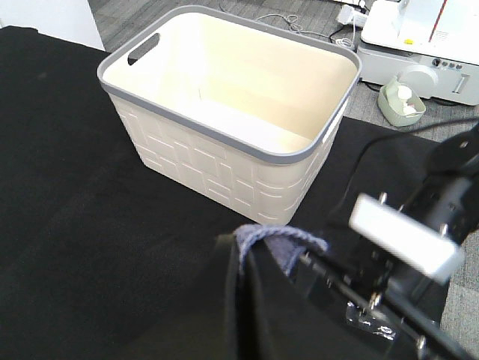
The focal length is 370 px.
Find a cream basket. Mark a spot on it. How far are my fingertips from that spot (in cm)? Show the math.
Where the fingertips would meet: pixel (237, 260), depth ≈ 12.1 cm
Cream basket: pixel (225, 149), depth ≈ 51.3 cm
Ahead = object depth - fingertip depth = 51.3 - 12.1 = 39.2 cm
Right of the fingertips ≈ -1.7 cm
Down from the fingertips ≈ -5.1 cm
Distance = sqrt(ahead^2 + right^2 + down^2) = sqrt(39.2^2 + (-1.7)^2 + (-5.1)^2) = 39.6 cm
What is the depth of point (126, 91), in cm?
55.2
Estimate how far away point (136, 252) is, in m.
0.60
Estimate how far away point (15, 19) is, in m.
1.13
